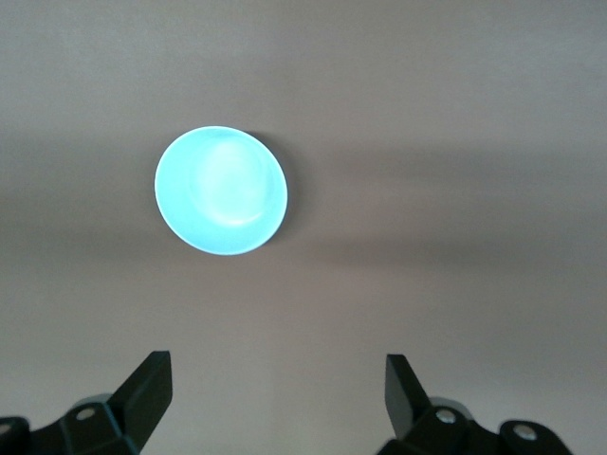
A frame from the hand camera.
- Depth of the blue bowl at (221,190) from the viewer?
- I'd estimate 37.1 centimeters.
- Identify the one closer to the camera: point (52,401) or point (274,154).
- Should be point (274,154).
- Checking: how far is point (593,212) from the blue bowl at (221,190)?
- Somewhere around 38.1 centimeters.
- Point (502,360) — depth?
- The camera is 43.5 centimeters from point (502,360).
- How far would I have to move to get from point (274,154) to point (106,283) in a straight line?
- Close to 24.5 centimeters.
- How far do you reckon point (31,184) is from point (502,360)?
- They're about 56.2 centimeters apart.
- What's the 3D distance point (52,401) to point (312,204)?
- It comes to 43.3 centimeters.
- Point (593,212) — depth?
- Roughly 37.4 centimeters.
